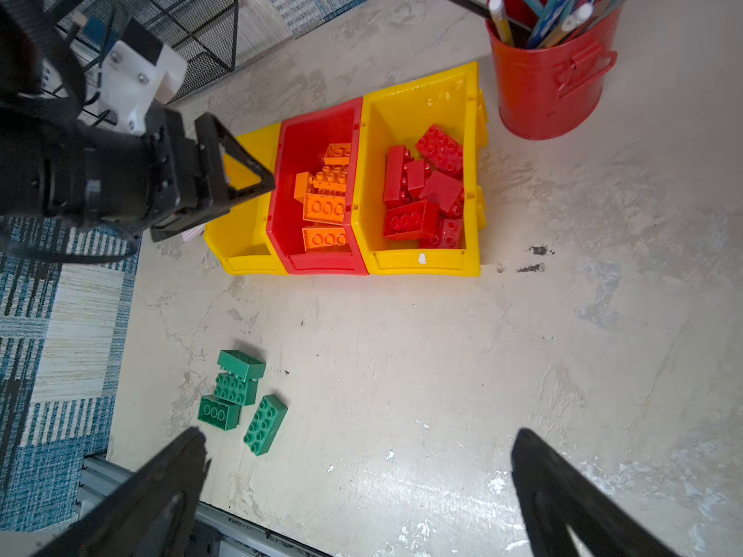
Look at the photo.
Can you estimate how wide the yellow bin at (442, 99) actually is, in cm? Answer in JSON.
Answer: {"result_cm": 12.0}
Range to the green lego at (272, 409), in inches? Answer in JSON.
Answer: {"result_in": 15.9}
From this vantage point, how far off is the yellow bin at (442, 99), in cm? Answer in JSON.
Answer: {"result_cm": 32.4}
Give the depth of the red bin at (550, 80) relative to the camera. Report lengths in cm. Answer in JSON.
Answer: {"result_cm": 24.9}
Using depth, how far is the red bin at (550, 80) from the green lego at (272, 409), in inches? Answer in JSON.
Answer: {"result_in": 17.1}
